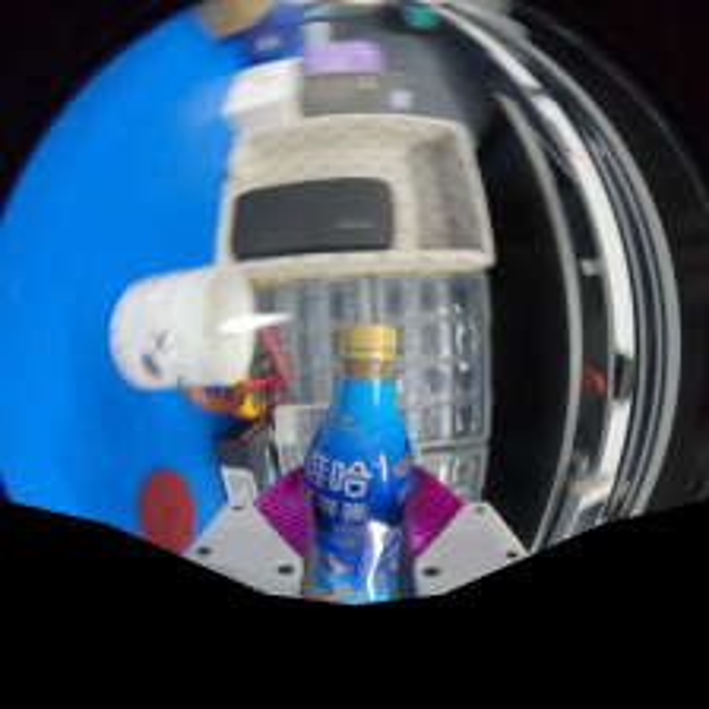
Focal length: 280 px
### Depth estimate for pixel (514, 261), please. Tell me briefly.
Measured from the camera, pixel (514, 261) is 0.395 meters away.

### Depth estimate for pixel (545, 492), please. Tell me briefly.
Measured from the camera, pixel (545, 492) is 0.291 meters away.

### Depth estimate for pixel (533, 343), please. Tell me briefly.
Measured from the camera, pixel (533, 343) is 0.363 meters away.

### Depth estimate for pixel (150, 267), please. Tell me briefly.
Measured from the camera, pixel (150, 267) is 0.178 meters away.

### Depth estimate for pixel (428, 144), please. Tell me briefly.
Measured from the camera, pixel (428, 144) is 0.349 meters away.

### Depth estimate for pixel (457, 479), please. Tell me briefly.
Measured from the camera, pixel (457, 479) is 0.415 meters away.

